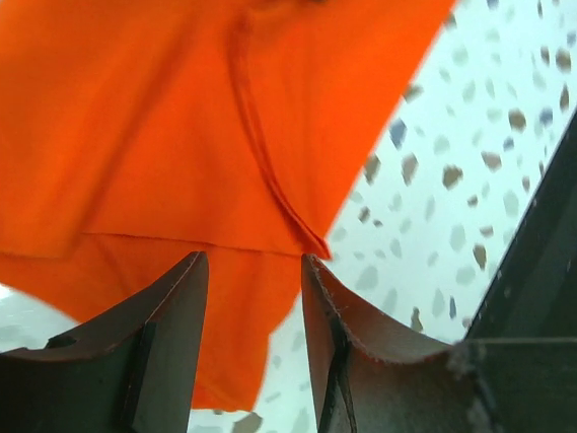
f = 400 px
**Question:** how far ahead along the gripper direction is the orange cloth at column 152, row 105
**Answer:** 10 cm.

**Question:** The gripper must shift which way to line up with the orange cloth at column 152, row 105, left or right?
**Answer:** Left.

